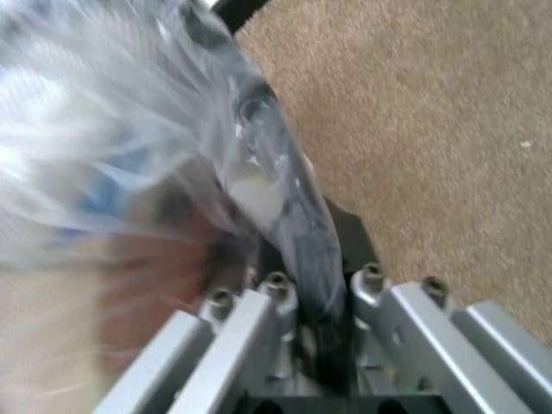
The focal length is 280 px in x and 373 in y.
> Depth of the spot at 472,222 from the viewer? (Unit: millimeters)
Approx. 288 millimeters.
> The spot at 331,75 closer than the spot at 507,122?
No.
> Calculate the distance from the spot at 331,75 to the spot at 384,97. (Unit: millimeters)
Approx. 73 millimeters.
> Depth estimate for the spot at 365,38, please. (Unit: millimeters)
Approx. 359 millimeters.
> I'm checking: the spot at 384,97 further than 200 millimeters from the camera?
Yes.
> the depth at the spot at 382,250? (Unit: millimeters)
Approx. 322 millimeters.
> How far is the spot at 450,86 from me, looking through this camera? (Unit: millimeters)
Approx. 312 millimeters.
